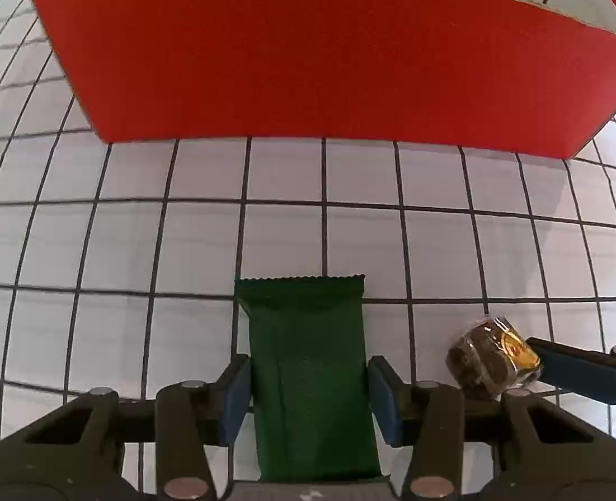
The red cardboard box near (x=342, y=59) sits 15 cm from the camera.
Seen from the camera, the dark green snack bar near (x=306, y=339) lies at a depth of 15 cm.
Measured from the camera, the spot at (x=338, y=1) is 13 cm away.
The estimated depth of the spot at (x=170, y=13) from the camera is 13 cm.
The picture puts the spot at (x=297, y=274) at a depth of 18 cm.
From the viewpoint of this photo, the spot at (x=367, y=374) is 15 cm away.
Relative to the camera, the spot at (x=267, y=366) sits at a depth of 15 cm.
